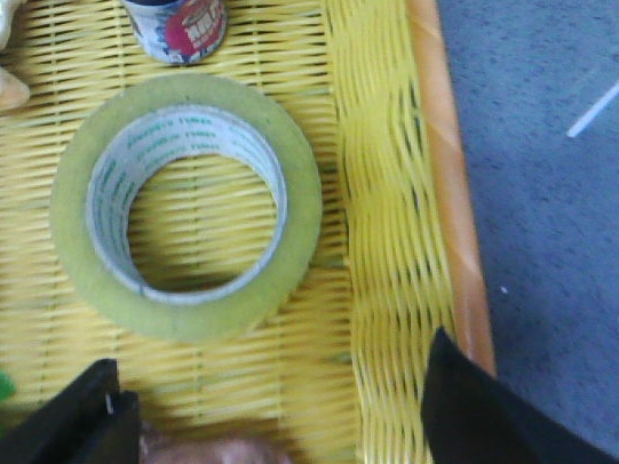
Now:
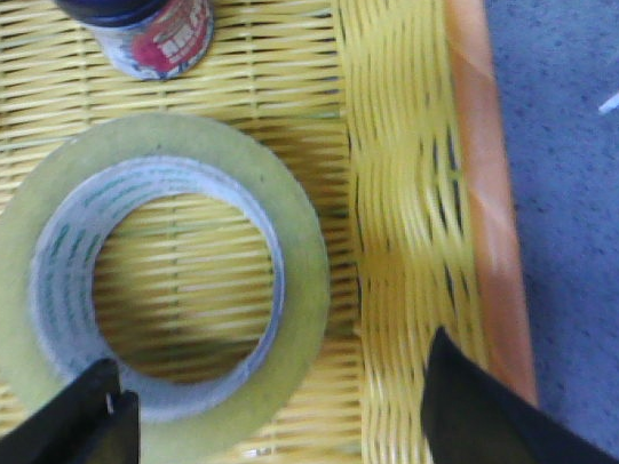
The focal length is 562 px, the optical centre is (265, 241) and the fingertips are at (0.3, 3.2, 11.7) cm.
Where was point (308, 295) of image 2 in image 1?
[305, 208]
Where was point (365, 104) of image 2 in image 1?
[349, 79]
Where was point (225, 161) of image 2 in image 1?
[239, 109]
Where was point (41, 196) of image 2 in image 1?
[95, 135]
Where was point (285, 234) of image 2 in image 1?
[286, 162]
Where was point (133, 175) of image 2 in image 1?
[166, 123]
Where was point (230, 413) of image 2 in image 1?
[244, 298]
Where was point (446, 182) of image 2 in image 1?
[410, 120]
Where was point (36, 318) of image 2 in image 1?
[91, 226]
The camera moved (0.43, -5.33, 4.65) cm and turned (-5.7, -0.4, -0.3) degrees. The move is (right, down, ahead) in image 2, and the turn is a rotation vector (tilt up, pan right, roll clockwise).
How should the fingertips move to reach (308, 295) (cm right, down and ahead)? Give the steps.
In image 1: (305, 208)
Lens distortion: small
Corrected for the turn = (305, 208) rotated by (5.7, 0.4, 0.3) degrees = (310, 152)
Parallax in y = 152 − 295 = -143 px
Pixels from centre = 152 − 241 = -89 px
Depth = (focal length × move down − pixels from centre × move ahead) ÷ parallax = (562 × (-5.33) − (-89) × 4.65) ÷ (-143) = (-2995.46 − (-413.85)) ÷ (-143) = -2581.61 ÷ (-143) = 18.1 cm
Right of the camera = (x − centre x) × depth ÷ focal length = (308 − 265) × 18.1 ÷ 562 = 1.4 cm
Down from the camera = (y − centre y) × depth ÷ focal length = (295 − 241) × 18.1 ÷ 562 = 1.7 cm
Offset = (right, down, depth) − fingertips = (1.4, 1.7, 18.1) − (0.3, 3.2, 11.7) = (1.1, -1.5, 6.4) cm
Between the fingers? no
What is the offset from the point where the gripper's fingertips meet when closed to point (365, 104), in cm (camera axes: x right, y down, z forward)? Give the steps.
In image 1: (349, 79)
Lens distortion: small
Corrected for the turn = (349, 79) rotated by (5.7, 0.4, 0.3) degrees = (357, 17)
Parallax in y = 17 − 104 = -87 px
Pixels from centre = 17 − 241 = -224 px
Depth = (focal length × move down − pixels from centre × move ahead) ÷ parallax = (562 × (-5.33) − (-224) × 4.65) ÷ (-87) = (-2995.46 − (-1041.6)) ÷ (-87) = -1953.86 ÷ (-87) = 22.5 cm
Right of the camera = (x − centre x) × depth ÷ focal length = (365 − 265) × 22.5 ÷ 562 = 4.0 cm
Down from the camera = (y − centre y) × depth ÷ focal length = (104 − 241) × 22.5 ÷ 562 = -5.5 cm
Offset = (right, down, depth) − fingertips = (4.0, -5.5, 22.5) − (0.3, 3.2, 11.7) = (3.7, -8.7, 10.8) cm
Between the fingers? no
